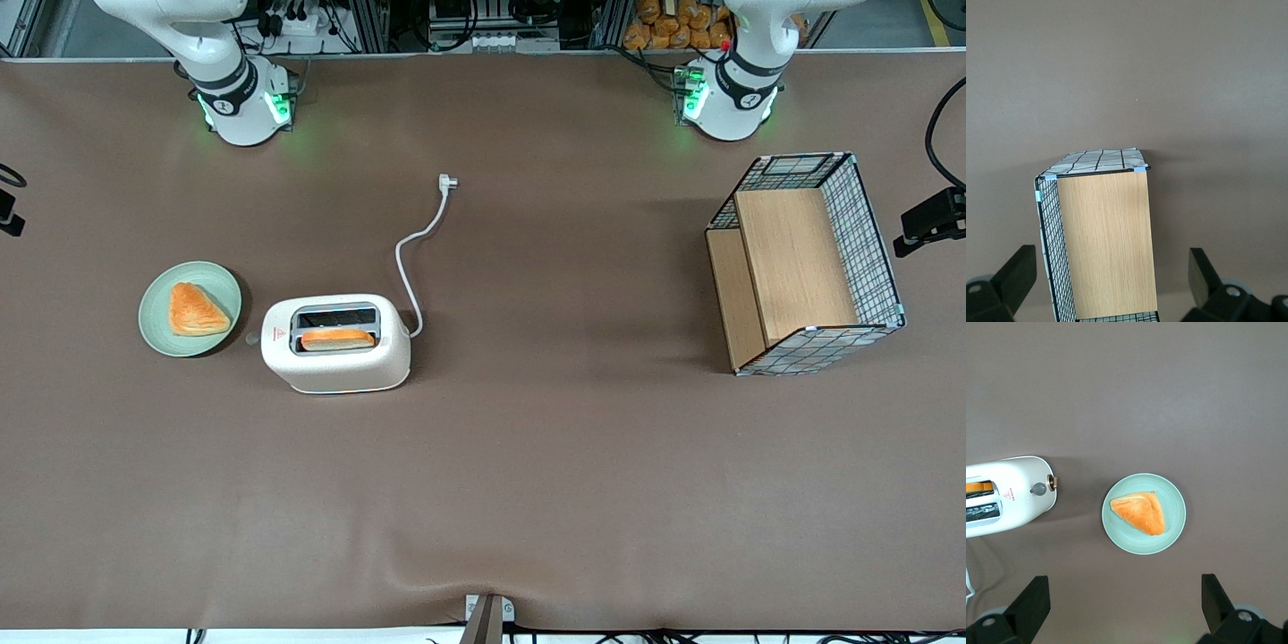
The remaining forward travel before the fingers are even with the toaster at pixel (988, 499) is 31.0cm.
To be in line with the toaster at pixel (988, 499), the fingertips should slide 27.4cm to the left.
